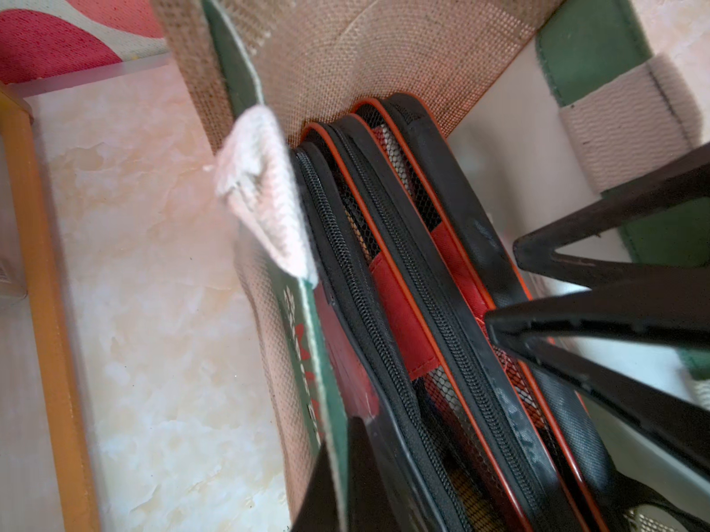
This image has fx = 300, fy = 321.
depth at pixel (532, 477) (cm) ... 12.3
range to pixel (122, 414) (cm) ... 26.0
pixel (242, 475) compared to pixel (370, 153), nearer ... pixel (370, 153)
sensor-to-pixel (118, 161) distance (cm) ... 30.1
